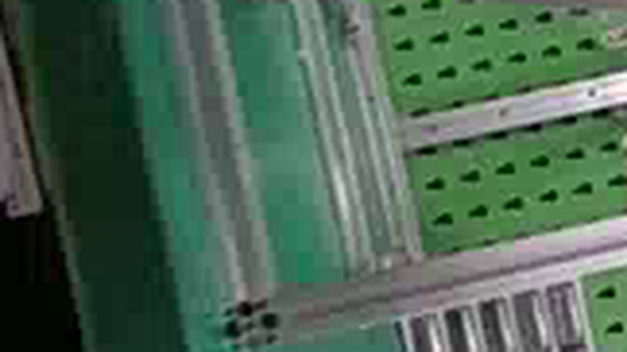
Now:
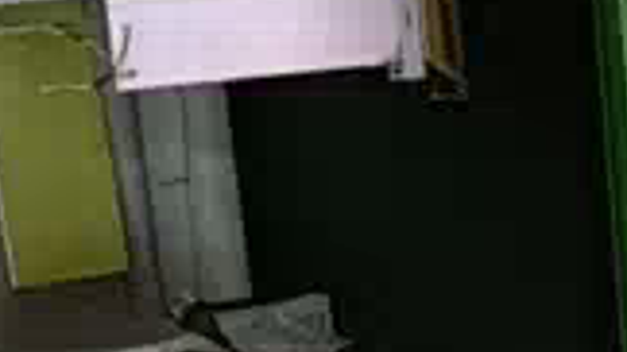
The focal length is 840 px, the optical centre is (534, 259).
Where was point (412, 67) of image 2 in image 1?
[26, 201]
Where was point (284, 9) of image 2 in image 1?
out of view
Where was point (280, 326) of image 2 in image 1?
out of view
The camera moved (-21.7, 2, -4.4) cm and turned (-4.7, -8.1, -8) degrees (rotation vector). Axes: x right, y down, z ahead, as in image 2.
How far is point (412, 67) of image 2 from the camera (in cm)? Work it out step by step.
In image 1: (26, 201)
Lens distortion: small
Corrected for the turn = (26, 201) rotated by (4.7, 8.1, 8) degrees = (188, 79)
Shift in x = 188 - 412 = -224 px
Pixels from centre = 188 - 534 = -346 px
Depth = (focal length × move right - pixels from centre × move ahead) / shift = (840 × (-21.7) - (-346) × (-4.4)) / (-224) = (-18228 - 1522.4) / (-224) = -19750.4 / (-224) = 88.2 cm
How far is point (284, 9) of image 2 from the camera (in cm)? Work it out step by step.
In image 1: out of view, so can't triangulate
Estimated depth ≈ 87.9 cm
